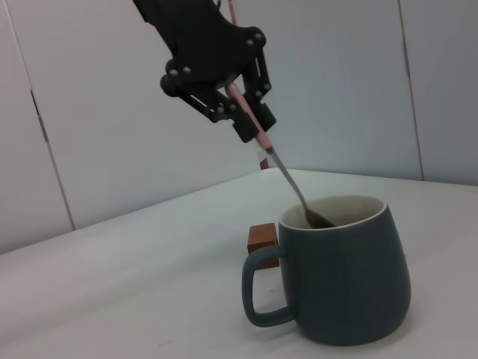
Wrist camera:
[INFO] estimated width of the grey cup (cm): 11.7
